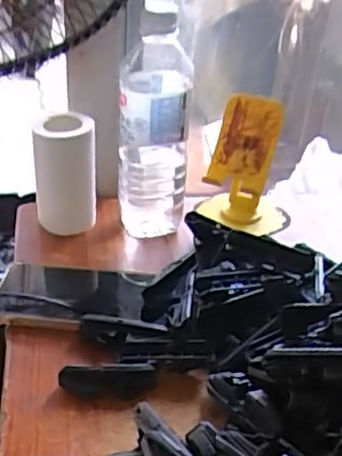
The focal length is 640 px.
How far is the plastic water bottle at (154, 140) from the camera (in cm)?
61.0
